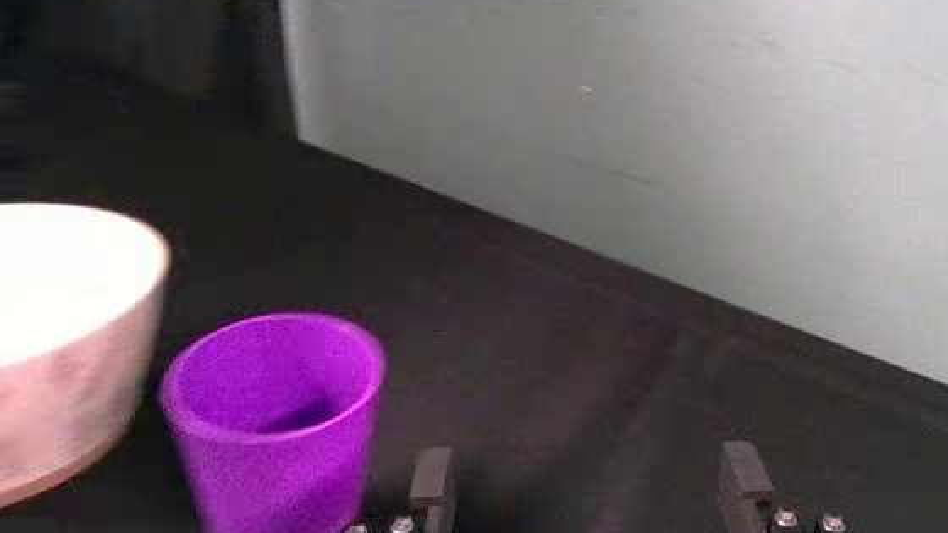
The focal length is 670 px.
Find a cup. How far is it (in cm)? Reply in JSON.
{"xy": [268, 400], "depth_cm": 24.9}
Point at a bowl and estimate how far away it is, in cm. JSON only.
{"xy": [85, 271], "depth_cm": 30.7}
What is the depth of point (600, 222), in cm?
83.2
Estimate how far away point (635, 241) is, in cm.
81.6
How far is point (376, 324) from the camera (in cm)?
39.3
